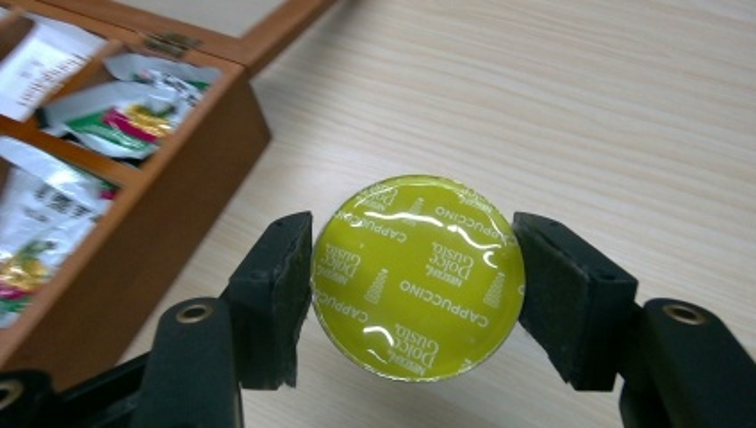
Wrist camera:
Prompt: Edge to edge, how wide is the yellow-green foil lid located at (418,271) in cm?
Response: 4.5 centimeters.

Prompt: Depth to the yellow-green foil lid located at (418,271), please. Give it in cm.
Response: 7.9 centimeters.

